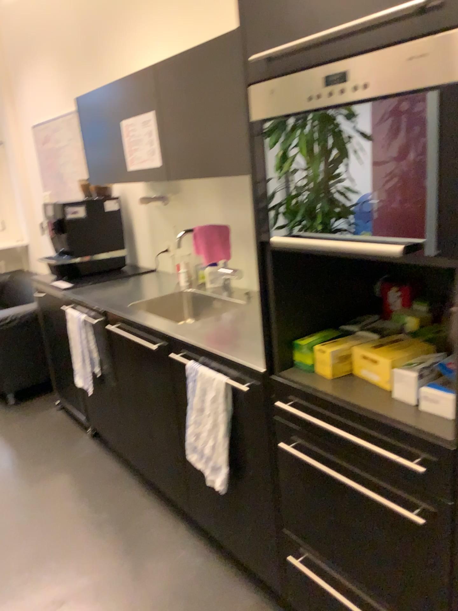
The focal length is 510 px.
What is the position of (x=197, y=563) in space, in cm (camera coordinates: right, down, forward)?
(-11, 101, 193)

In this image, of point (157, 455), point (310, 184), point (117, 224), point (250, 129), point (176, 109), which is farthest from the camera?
point (117, 224)

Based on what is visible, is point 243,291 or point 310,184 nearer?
point 310,184

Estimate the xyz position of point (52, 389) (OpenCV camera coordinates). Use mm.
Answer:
(-1209, 622, 3488)

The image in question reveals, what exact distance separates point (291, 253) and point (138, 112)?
1.25 meters

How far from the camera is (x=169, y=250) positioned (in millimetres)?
2994

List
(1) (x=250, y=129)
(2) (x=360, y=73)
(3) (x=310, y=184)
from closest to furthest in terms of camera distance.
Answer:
(2) (x=360, y=73) < (3) (x=310, y=184) < (1) (x=250, y=129)

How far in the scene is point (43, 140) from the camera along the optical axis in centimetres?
412

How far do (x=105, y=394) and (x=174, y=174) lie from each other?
4.16 feet

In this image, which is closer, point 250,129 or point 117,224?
point 250,129

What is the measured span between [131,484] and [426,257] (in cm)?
197

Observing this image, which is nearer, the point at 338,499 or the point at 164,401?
the point at 338,499

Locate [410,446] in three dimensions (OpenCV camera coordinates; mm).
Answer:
(387, 313, 1075)

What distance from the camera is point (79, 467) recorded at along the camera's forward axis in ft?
8.66

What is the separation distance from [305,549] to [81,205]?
7.38ft

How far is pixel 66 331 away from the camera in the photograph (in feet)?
8.69

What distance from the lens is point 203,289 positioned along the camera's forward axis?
101 inches

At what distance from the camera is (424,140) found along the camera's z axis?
3.00 ft

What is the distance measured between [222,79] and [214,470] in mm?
1359

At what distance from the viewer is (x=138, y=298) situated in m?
2.44

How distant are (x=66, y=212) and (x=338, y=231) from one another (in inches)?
87.1

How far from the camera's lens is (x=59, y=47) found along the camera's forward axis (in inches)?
144

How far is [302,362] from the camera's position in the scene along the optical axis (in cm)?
140
